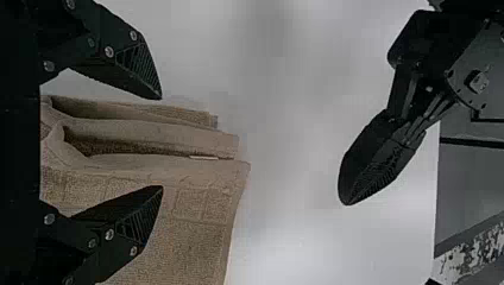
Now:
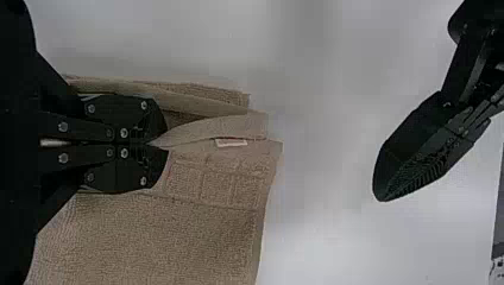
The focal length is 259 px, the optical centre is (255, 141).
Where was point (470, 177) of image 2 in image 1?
[415, 180]
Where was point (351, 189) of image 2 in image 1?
[313, 194]
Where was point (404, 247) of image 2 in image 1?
[363, 246]
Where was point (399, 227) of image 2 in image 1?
[358, 227]
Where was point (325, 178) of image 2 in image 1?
[289, 185]
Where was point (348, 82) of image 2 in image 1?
[308, 98]
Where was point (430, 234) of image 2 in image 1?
[385, 233]
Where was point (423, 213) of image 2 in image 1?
[378, 214]
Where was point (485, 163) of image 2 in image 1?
[427, 167]
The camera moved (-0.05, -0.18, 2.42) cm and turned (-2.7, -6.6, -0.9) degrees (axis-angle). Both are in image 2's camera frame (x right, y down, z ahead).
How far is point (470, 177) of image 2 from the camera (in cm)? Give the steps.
Match in image 1: (415, 180)
Lens distortion: small
With the camera's turn undone = (415, 180) rotated by (2.7, 6.6, 0.9) degrees = (458, 173)
Shift in x = 458 − 470 = -12 px
Pixels from centre = 458 − 255 = 203 px
Depth = (focal length × move right − pixels from centre × move ahead) ÷ shift = (259 × (-0.05) − 203 × 2.42) ÷ (-12) = (-12.95 − 491.26) ÷ (-12) = -504.21 ÷ (-12) = 42.0 cm
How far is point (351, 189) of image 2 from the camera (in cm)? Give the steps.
Match in image 1: (313, 194)
Lens distortion: small
With the camera's turn undone = (313, 194) rotated by (2.7, 6.6, 0.9) degrees = (344, 184)
Shift in x = 344 − 351 = -7 px, too small to triangulate
Depth by eye ≈ 33.0 cm
